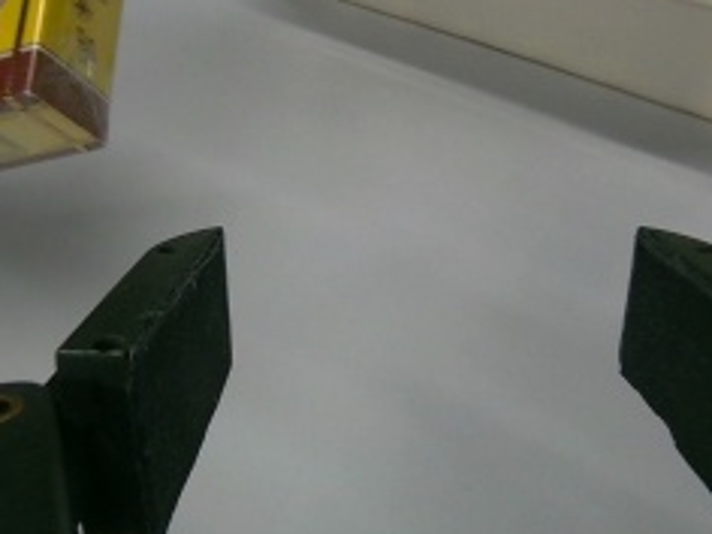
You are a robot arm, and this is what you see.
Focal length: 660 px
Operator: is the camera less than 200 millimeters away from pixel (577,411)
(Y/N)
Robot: Y
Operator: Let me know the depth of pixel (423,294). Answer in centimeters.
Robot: 18.4 centimeters
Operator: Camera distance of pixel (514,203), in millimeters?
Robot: 194 millimeters
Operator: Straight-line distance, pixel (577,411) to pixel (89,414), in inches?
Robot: 4.9 inches
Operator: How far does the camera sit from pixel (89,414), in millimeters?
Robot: 69 millimeters
